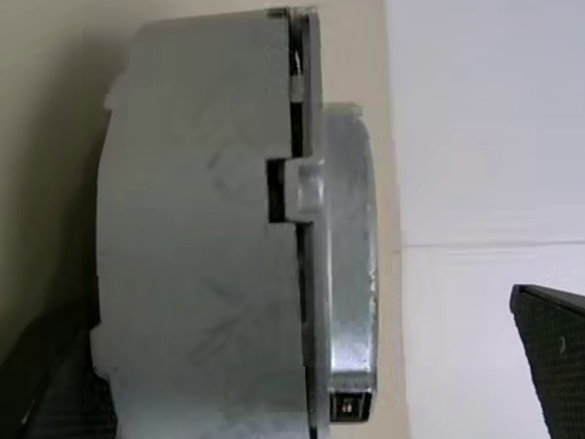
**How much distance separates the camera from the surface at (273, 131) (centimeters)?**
7.7 centimeters

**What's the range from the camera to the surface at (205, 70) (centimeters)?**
8.4 centimeters

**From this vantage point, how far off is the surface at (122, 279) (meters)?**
0.073 meters

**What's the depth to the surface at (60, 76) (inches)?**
3.7 inches

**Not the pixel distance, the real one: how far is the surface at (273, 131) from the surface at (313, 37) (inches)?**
0.8 inches

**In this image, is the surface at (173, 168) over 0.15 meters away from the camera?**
no

